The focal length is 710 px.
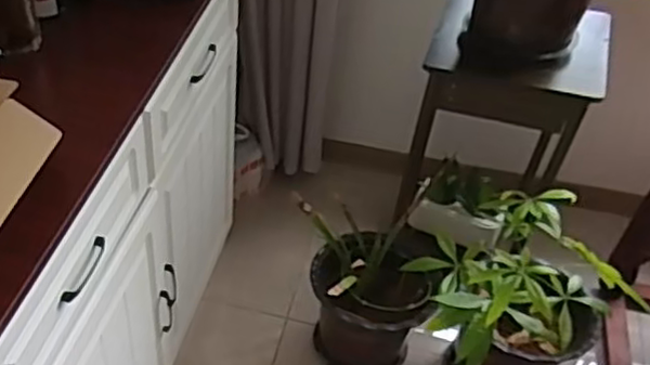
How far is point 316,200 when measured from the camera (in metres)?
2.055

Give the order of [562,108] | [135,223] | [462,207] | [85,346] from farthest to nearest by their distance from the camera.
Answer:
[462,207] > [562,108] > [135,223] > [85,346]

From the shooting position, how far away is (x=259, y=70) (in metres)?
1.879

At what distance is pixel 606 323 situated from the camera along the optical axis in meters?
1.788

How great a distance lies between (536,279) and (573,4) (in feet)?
1.623

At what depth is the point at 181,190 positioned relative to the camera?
128.7 centimetres

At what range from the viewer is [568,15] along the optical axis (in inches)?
57.10

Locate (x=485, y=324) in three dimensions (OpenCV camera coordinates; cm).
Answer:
(27.8, 26.0, 134.8)

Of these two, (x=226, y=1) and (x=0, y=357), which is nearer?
(x=0, y=357)

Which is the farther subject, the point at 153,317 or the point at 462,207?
the point at 462,207

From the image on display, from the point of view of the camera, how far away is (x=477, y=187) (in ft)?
5.864

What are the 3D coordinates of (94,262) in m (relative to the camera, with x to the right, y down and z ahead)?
(-0.309, 0.106, 0.913)

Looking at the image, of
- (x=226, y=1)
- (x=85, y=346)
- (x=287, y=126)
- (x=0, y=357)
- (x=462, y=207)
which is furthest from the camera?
(x=287, y=126)

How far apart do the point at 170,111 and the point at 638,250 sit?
1177mm

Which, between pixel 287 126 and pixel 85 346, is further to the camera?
pixel 287 126

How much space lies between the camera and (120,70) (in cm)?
112.7

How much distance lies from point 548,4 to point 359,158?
71.6 centimetres

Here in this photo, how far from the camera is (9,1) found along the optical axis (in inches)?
40.34

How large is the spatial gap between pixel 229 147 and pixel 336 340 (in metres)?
0.500

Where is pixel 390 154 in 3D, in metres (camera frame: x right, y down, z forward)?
(0.157, -0.068, 1.987)

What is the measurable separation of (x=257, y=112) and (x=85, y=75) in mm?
851

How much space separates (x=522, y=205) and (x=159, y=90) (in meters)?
0.773

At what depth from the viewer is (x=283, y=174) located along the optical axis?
2052mm
